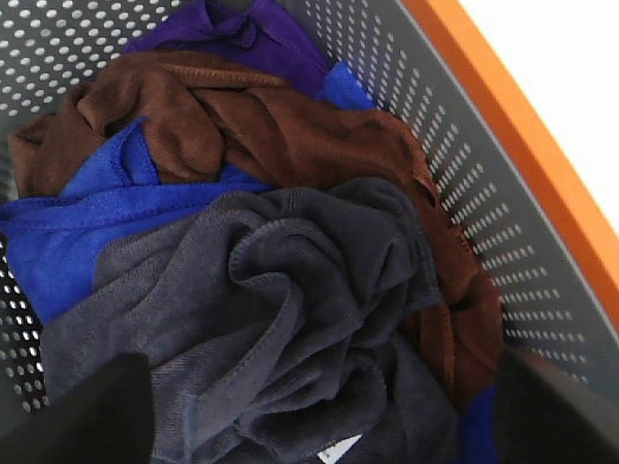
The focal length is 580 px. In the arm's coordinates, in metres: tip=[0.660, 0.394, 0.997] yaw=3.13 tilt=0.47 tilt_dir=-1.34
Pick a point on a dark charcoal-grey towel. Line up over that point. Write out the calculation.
Dark charcoal-grey towel: at (289, 324)
Spot straight below the gripper: (354, 335)
Gap right in the image ≈ -0.028 m
Gap up in the image ≈ 0.007 m
Image right, in the arm's axes = (cos(yaw), sin(yaw)) = (cos(3.13), sin(3.13)) = (-1.000, 0.012)
Image up, in the arm's axes = (-sin(yaw), cos(yaw)) = (-0.012, -1.000)
Move = gap right · image right + gap up · image up = -0.028 · (-1.000, 0.012) + 0.007 · (-0.012, -1.000) = (0.028, -0.007) m
Target = tip + move = (0.660, 0.394) + (0.028, -0.007) = (0.688, 0.387) m
Length of the move = √(0.028² + (-0.007)²) = 0.029 m
Already lined up (within 0.02 m)? 0.029 ≥ 0.02, so no
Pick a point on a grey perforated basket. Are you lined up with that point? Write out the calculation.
Grey perforated basket: at (442, 136)
Spot straight below the gripper: (354, 335)
Gap right in the image ≈ 0.042 m
Gap up in the image ≈ 0.095 m
Image right, in the arm's axes = (cos(yaw), sin(yaw)) = (cos(3.13), sin(3.13)) = (-1.000, 0.012)
Image up, in the arm's axes = (-sin(yaw), cos(yaw)) = (-0.012, -1.000)
Move = gap right · image right + gap up · image up = 0.042 · (-1.000, 0.012) + 0.095 · (-0.012, -1.000) = (-0.043, -0.094) m
Target = tip + move = (0.660, 0.394) + (-0.043, -0.094) = (0.617, 0.300) m
Length of the move = √((-0.043)² + (-0.094)²) = 0.103 m
Lined up (within 0.02 m)? 0.103 ≥ 0.02, so no
